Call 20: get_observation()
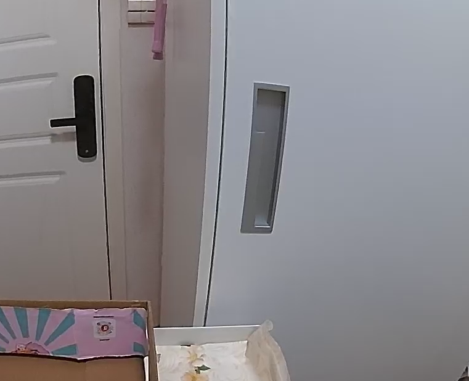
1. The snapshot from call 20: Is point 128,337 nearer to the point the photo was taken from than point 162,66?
Yes.
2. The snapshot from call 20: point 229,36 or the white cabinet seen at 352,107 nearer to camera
Point 229,36.
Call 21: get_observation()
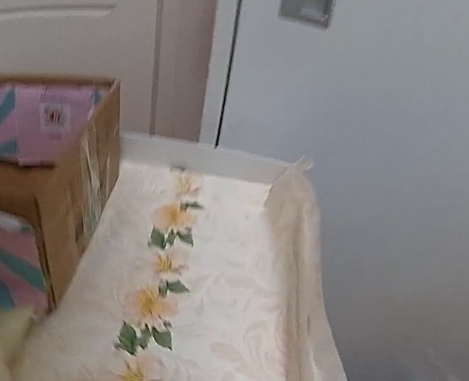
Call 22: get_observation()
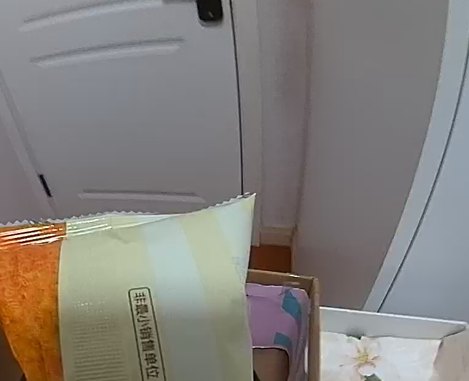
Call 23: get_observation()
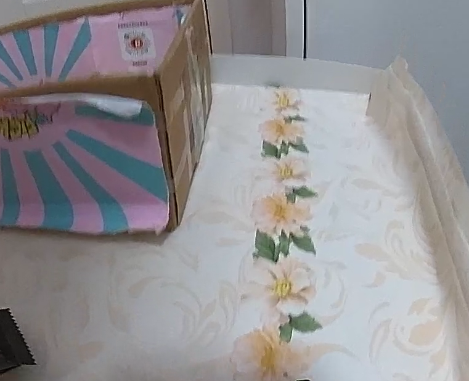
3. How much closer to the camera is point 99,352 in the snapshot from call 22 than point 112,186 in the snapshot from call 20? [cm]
113.3 centimeters.
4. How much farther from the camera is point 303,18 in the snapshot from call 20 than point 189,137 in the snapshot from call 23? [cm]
19.8 centimeters.
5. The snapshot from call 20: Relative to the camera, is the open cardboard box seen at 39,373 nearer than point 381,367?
Yes.
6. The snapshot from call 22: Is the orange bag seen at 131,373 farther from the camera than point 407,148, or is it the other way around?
Point 407,148.
